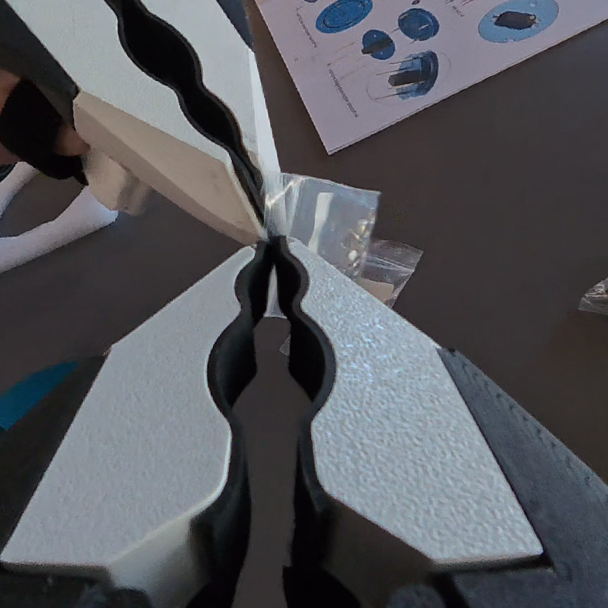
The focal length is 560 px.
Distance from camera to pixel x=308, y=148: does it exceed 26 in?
No.
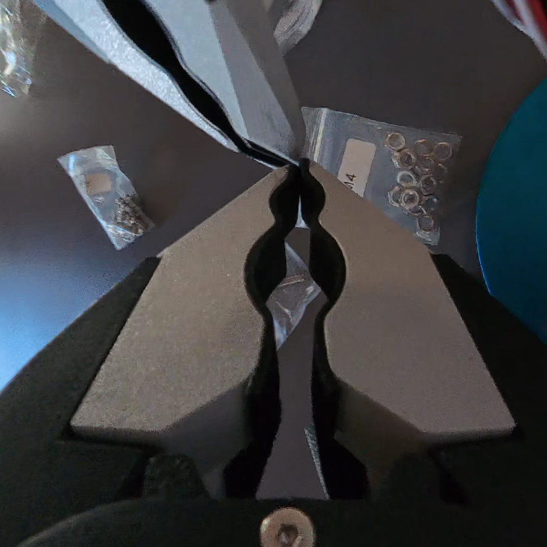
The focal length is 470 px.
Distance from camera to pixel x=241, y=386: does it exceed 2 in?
Yes.
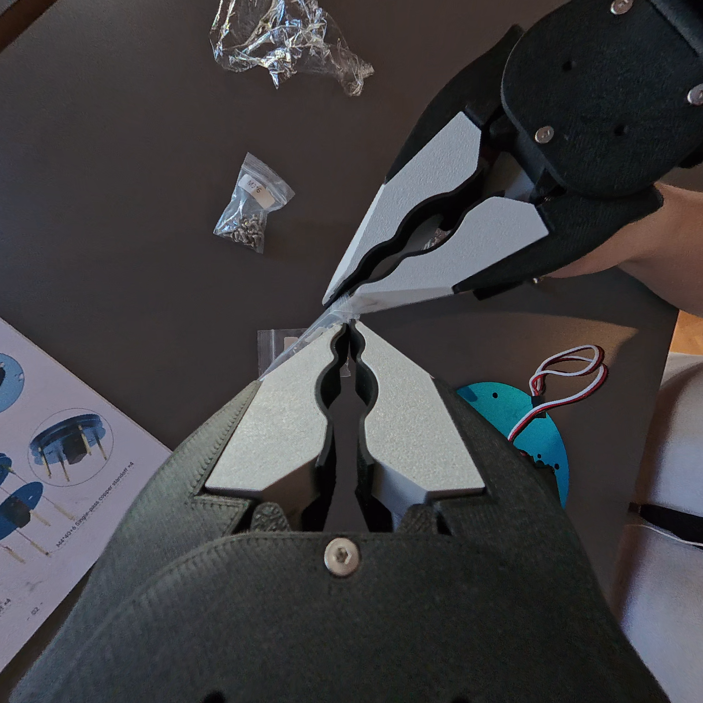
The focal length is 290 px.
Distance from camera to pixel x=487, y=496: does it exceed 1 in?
Yes.
